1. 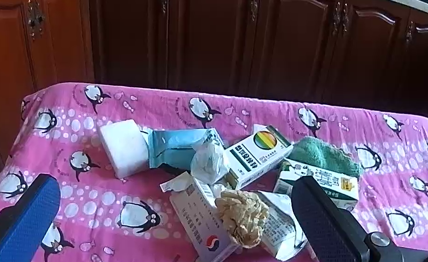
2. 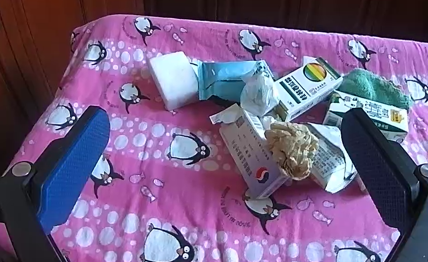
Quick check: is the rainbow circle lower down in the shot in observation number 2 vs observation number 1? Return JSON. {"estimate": "no"}
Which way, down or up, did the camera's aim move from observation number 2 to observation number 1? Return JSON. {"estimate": "up"}
